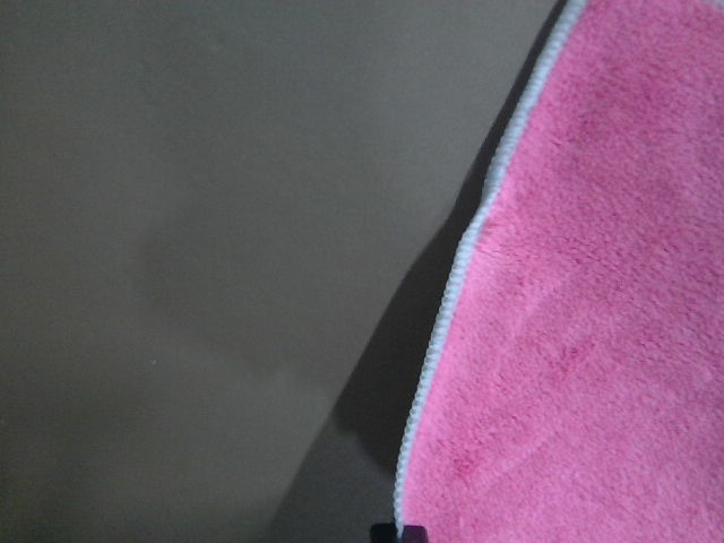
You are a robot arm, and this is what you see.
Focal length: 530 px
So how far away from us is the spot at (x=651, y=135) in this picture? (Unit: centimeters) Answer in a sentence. It's 19.4 cm away.
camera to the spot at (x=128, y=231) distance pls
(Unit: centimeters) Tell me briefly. 20.7 cm, roughly.
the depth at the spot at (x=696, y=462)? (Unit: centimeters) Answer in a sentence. The camera is 19.8 cm from the spot at (x=696, y=462).
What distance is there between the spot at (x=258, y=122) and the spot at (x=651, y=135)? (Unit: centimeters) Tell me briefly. Roughly 14.7 cm.
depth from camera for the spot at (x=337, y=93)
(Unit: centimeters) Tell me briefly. Estimated at 20.2 cm.
